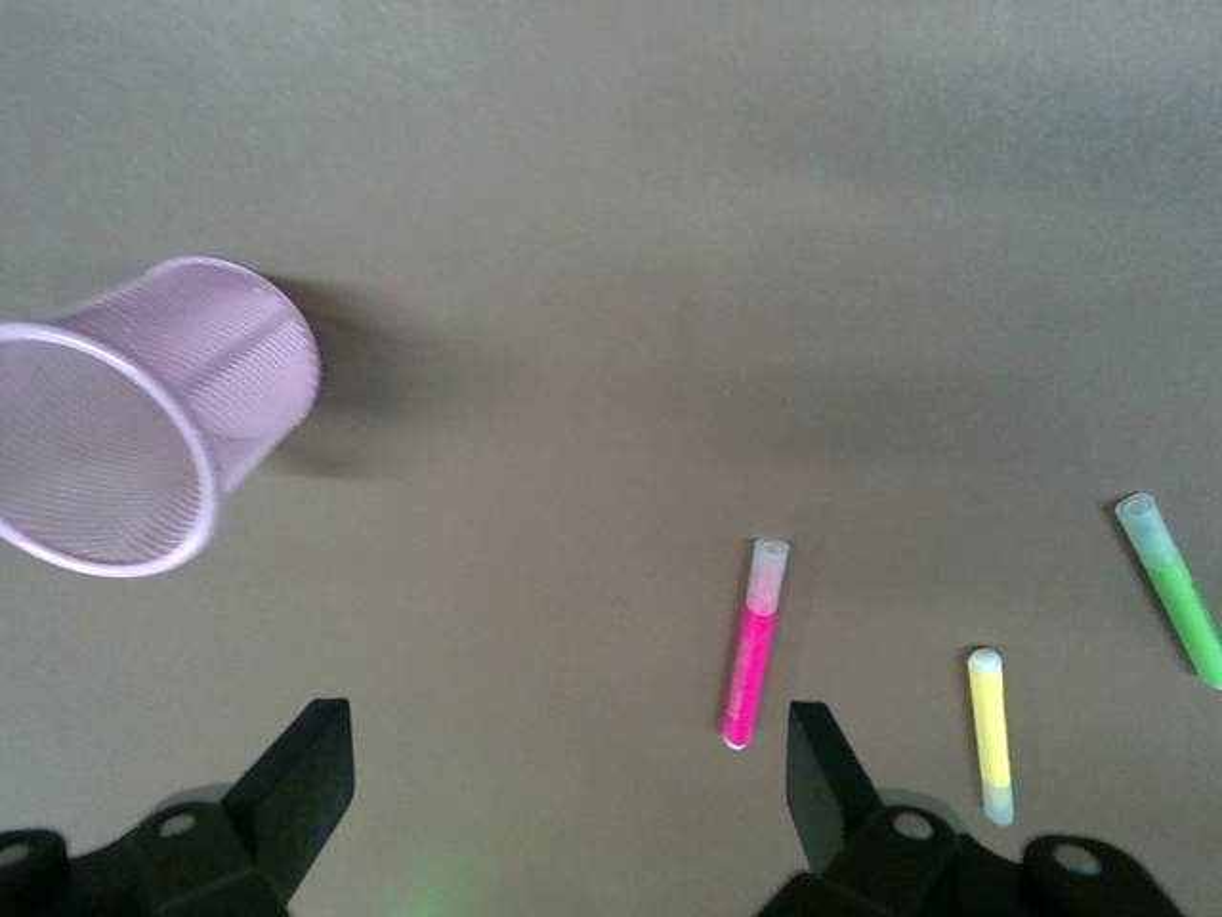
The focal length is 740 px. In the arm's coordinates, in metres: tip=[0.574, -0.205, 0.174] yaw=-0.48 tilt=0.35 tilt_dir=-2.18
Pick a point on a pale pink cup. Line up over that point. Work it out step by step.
Pale pink cup: at (136, 409)
Spot straight below the gripper: (610, 437)
Error right in the picture: about -0.198 m
Error up in the picture: about 0.020 m
Picture right, in the arm's axes = (cos(yaw), sin(yaw)) = (cos(-0.48), sin(-0.48)) = (0.887, -0.462)
Picture up, in the arm's axes = (-sin(yaw), cos(yaw)) = (0.462, 0.887)
Move = error right * picture right + error up * picture up = -0.198 * (0.887, -0.462) + 0.020 * (0.462, 0.887) = (-0.166, 0.109) m
Target = tip + move = (0.574, -0.205) + (-0.166, 0.109) = (0.408, -0.096) m
Distance to move = sqrt((-0.166)^2 + 0.109^2) = 0.199 m
Lined up before the move (within 0.02 m)? 0.199 >= 0.02, so no
